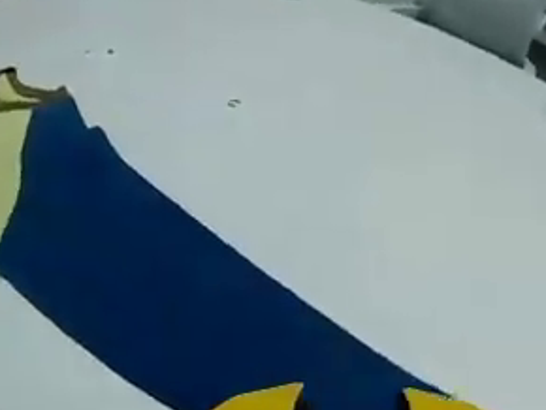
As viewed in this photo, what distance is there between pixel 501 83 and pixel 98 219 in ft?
2.253

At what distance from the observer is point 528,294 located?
282 mm

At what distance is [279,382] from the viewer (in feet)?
0.705

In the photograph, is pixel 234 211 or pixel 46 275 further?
pixel 234 211

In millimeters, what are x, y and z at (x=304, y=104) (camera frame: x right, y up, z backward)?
(33, 112, -434)

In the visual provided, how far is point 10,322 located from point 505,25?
170.0 centimetres

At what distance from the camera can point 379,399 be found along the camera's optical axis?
8.33 inches

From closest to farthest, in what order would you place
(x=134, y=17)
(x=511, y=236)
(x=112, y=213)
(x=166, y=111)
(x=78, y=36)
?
(x=112, y=213) → (x=511, y=236) → (x=166, y=111) → (x=78, y=36) → (x=134, y=17)

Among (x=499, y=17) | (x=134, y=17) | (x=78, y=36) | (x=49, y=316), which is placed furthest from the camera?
(x=499, y=17)

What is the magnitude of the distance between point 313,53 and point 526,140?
0.333 meters

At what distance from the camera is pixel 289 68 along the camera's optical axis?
49.3cm

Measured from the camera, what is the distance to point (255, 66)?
18.99 inches

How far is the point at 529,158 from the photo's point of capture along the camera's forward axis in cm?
44.2

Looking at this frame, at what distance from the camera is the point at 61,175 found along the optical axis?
299mm

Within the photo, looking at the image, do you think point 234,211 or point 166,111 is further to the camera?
point 166,111

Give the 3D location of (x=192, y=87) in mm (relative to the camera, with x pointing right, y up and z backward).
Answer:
(-92, 131, -428)

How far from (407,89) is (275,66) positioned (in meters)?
0.184

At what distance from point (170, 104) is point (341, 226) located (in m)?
0.222

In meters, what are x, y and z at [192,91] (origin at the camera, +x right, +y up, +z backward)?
(-0.091, 0.124, -0.422)

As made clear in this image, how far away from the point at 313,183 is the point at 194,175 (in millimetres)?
102

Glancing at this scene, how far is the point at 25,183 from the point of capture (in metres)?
0.287

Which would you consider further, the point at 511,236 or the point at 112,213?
the point at 511,236

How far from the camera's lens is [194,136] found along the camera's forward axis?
1.208 feet
